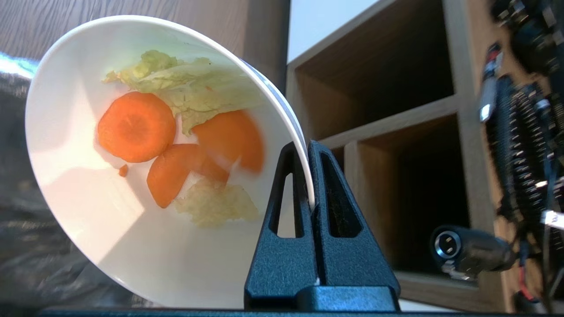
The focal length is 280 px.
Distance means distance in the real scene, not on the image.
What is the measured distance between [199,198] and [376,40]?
40.1cm

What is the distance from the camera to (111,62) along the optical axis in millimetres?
113

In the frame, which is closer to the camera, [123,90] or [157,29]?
[157,29]

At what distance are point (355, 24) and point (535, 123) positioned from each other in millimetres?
272

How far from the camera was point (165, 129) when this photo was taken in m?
0.14

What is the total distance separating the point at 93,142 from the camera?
13.6cm

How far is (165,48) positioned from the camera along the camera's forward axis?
0.368 ft

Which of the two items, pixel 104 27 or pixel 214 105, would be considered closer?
pixel 104 27

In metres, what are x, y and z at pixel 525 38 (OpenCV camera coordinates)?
(0.283, -0.144, 0.330)

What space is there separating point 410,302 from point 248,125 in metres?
0.27

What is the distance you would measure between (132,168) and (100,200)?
0.02 m

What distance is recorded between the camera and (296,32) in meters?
0.60

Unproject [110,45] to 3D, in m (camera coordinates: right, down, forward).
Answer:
(-0.064, -0.043, 0.103)

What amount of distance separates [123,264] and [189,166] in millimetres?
57

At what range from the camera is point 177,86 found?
0.13 meters

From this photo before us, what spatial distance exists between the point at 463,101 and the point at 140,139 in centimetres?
27.8

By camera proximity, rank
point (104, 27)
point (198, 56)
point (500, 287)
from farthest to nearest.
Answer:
point (500, 287) > point (198, 56) > point (104, 27)

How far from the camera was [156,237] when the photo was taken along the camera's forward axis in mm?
152

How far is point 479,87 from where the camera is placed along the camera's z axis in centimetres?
26.4

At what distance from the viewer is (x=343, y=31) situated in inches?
17.95

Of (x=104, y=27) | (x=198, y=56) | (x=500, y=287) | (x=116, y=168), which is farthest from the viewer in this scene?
(x=500, y=287)

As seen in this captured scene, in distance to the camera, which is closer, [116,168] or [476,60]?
[116,168]

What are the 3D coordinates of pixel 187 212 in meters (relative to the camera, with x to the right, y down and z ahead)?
(-0.055, 0.029, 0.163)
